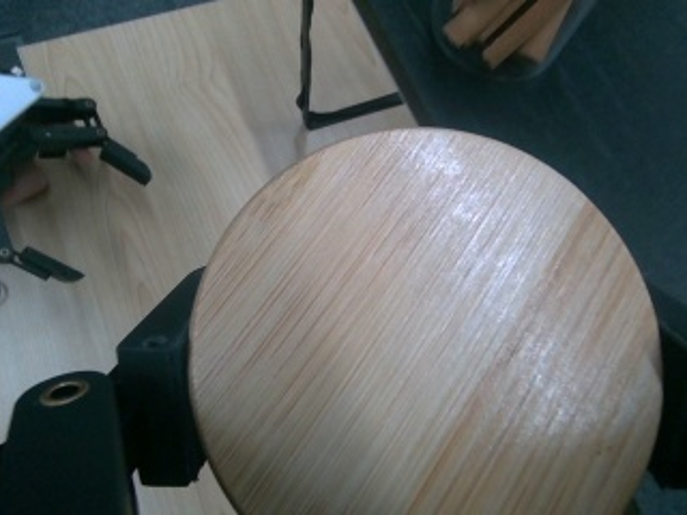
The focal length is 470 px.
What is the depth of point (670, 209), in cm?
21.0
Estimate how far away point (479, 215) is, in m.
0.077
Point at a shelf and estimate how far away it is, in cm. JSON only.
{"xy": [668, 119], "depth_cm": 22.5}
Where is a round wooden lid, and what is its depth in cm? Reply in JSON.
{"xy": [424, 322], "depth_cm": 7.1}
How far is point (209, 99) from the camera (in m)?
0.447
